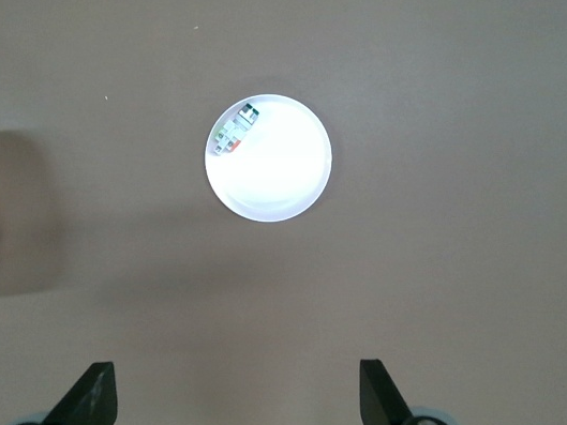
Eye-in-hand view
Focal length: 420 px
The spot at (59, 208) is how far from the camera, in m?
The spot at (59, 208) sits 0.628 meters from the camera.
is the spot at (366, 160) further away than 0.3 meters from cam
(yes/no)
Yes.
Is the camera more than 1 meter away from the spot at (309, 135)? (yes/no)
No.
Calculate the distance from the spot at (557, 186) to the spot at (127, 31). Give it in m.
The distance separating the spot at (557, 186) and the spot at (127, 31) is roughly 0.677 meters.
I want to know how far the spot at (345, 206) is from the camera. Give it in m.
The distance from the camera to the spot at (345, 206) is 0.635 meters.
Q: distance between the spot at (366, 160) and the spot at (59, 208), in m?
The distance of the spot at (366, 160) from the spot at (59, 208) is about 0.476 meters.
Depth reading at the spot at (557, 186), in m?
The spot at (557, 186) appears at a camera distance of 0.635 meters.
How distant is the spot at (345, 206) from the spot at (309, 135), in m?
distance from the spot at (309, 135) to the spot at (345, 206) is roughly 0.120 meters
